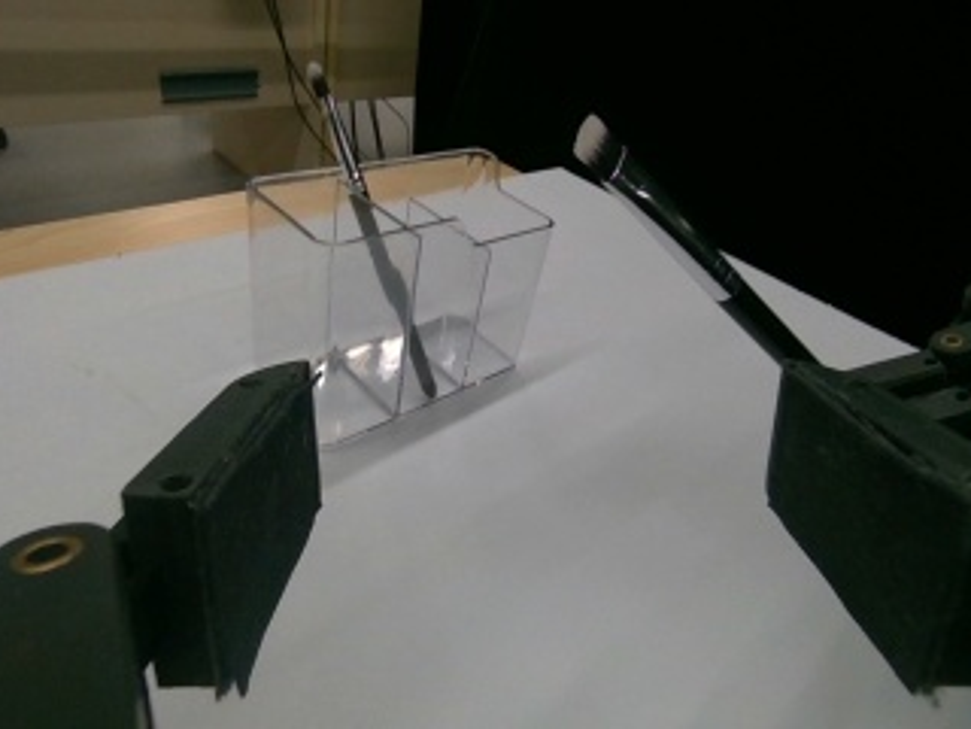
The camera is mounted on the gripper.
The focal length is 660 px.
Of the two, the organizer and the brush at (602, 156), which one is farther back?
The organizer.

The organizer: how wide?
132 millimetres.

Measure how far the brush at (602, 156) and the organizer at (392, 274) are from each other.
147 millimetres.

